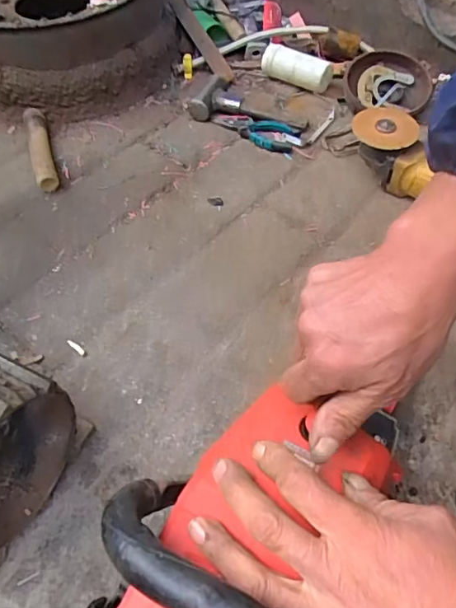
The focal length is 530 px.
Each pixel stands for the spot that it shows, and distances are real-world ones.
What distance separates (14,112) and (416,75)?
71.2 cm

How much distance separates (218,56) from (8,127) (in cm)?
41.5

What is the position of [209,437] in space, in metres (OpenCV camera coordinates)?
(-0.020, 0.141, 0.568)

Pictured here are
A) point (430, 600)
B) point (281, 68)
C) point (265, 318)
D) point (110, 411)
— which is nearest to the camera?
point (430, 600)

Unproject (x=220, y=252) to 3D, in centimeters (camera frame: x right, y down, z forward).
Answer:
(-1.0, -7.2, 72.8)

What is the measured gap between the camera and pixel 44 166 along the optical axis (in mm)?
805

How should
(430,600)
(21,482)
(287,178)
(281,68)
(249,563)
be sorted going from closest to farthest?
(430,600) → (249,563) → (21,482) → (287,178) → (281,68)

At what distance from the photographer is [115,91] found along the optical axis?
923 millimetres

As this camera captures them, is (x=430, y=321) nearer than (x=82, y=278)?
Yes

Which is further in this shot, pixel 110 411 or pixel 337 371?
pixel 110 411

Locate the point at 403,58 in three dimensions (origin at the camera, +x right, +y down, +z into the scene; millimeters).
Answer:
(309, -432, 894)

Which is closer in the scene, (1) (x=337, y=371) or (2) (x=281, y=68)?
(1) (x=337, y=371)

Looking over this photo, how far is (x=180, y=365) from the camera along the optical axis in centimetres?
61.9

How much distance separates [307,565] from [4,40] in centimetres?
91.0

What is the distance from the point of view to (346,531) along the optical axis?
0.930 ft

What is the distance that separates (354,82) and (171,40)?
379 millimetres

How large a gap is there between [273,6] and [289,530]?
3.428 ft

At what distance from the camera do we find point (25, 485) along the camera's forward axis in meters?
0.53

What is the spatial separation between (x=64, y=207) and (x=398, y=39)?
669mm

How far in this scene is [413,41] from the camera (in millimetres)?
916

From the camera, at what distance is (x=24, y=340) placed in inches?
25.76

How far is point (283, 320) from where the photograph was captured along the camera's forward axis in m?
0.65

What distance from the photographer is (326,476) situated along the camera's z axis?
0.35 meters
